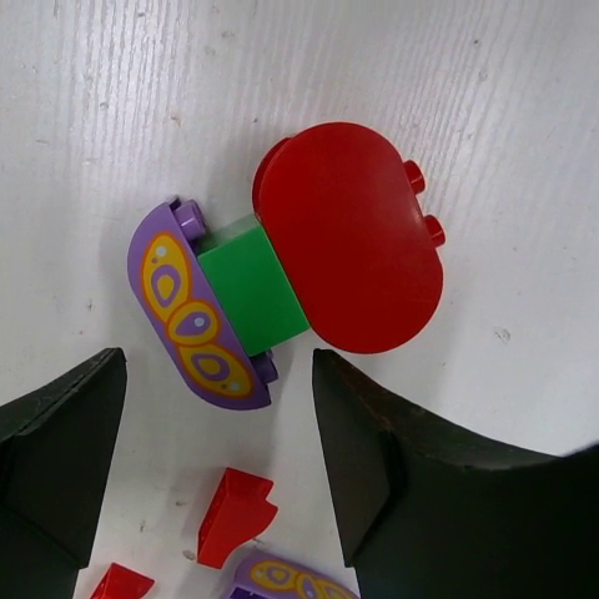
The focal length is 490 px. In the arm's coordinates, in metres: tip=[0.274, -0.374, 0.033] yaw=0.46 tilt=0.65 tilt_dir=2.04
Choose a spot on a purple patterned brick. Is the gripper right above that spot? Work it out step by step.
Purple patterned brick: at (287, 580)
Where the gripper would land: (215, 359)
Gap right in the picture: about 0.025 m
Gap up in the picture: about -0.089 m
Picture right, in the arm's axes = (cos(yaw), sin(yaw)) = (cos(0.46), sin(0.46)) = (0.896, 0.444)
Picture up, in the arm's axes = (-sin(yaw), cos(yaw)) = (-0.444, 0.896)
Move = gap right * picture right + gap up * picture up = 0.025 * (0.896, 0.444) + (-0.089) * (-0.444, 0.896) = (0.062, -0.069) m
New position = tip + move = (0.274, -0.374) + (0.062, -0.069) = (0.336, -0.443) m
Length of the move = sqrt(0.062^2 + (-0.069)^2) = 0.093 m
Lined up (within 0.02 m)? 0.093 >= 0.02, so no
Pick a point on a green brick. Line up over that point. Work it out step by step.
Green brick: at (255, 285)
Where the gripper would land: (215, 359)
Gap right in the picture: about 0.012 m
Gap up in the picture: about 0.026 m
Picture right, in the arm's axes = (cos(yaw), sin(yaw)) = (cos(0.46), sin(0.46)) = (0.896, 0.444)
Picture up, in the arm's axes = (-sin(yaw), cos(yaw)) = (-0.444, 0.896)
Move = gap right * picture right + gap up * picture up = 0.012 * (0.896, 0.444) + 0.026 * (-0.444, 0.896) = (-0.001, 0.029) m
New position = tip + move = (0.274, -0.374) + (-0.001, 0.029) = (0.273, -0.345) m
Length of the move = sqrt((-0.001)^2 + 0.029^2) = 0.029 m
Already lined up (within 0.02 m)? 0.029 >= 0.02, so no
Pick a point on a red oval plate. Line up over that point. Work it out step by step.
Red oval plate: at (356, 238)
Where the gripper would land: (215, 359)
Gap right in the picture: about 0.038 m
Gap up in the picture: about 0.038 m
Picture right, in the arm's axes = (cos(yaw), sin(yaw)) = (cos(0.46), sin(0.46)) = (0.896, 0.444)
Picture up, in the arm's axes = (-sin(yaw), cos(yaw)) = (-0.444, 0.896)
Move = gap right * picture right + gap up * picture up = 0.038 * (0.896, 0.444) + 0.038 * (-0.444, 0.896) = (0.017, 0.051) m
New position = tip + move = (0.274, -0.374) + (0.017, 0.051) = (0.291, -0.323) m
Length of the move = sqrt(0.017^2 + 0.051^2) = 0.054 m
Already lined up (within 0.02 m)? 0.054 >= 0.02, so no
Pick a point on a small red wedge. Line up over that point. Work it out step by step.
Small red wedge: at (233, 514)
Where the gripper would land: (215, 359)
Gap right in the picture: about 0.006 m
Gap up in the picture: about -0.059 m
Picture right, in the arm's axes = (cos(yaw), sin(yaw)) = (cos(0.46), sin(0.46)) = (0.896, 0.444)
Picture up, in the arm's axes = (-sin(yaw), cos(yaw)) = (-0.444, 0.896)
Move = gap right * picture right + gap up * picture up = 0.006 * (0.896, 0.444) + (-0.059) * (-0.444, 0.896) = (0.032, -0.050) m
New position = tip + move = (0.274, -0.374) + (0.032, -0.050) = (0.306, -0.424) m
Length of the move = sqrt(0.032^2 + (-0.050)^2) = 0.059 m
Already lined up (within 0.02 m)? 0.059 >= 0.02, so no
